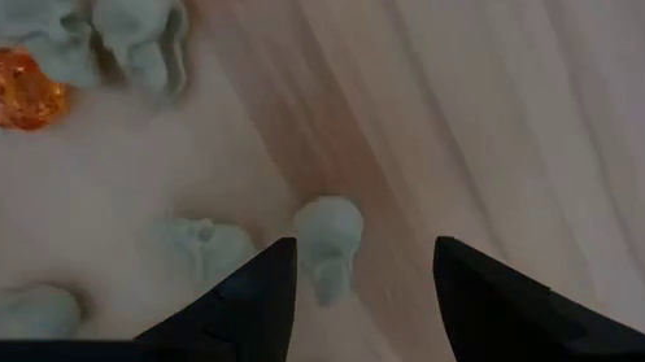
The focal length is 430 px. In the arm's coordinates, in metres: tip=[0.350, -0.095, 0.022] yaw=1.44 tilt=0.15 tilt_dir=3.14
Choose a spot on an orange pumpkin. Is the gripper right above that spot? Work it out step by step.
Orange pumpkin: at (14, 88)
Spot straight below the gripper: (358, 226)
Error right in the picture ≈ -0.100 m
Error up in the picture ≈ 0.041 m
Picture right, in the arm's axes = (cos(yaw), sin(yaw)) = (cos(1.44), sin(1.44)) = (0.130, 0.991)
Picture up, in the arm's axes = (-sin(yaw), cos(yaw)) = (-0.991, 0.130)
Move = error right × picture right + error up × picture up = -0.100 × (0.130, 0.991) + 0.041 × (-0.991, 0.130) = (-0.054, -0.094) m
Goal = tip + move = (0.350, -0.095) + (-0.054, -0.094) = (0.296, -0.189) m
Length of the move = √((-0.054)² + (-0.094)²) = 0.108 m
Lined up (within 0.02 m)? 0.108 ≥ 0.02, so no
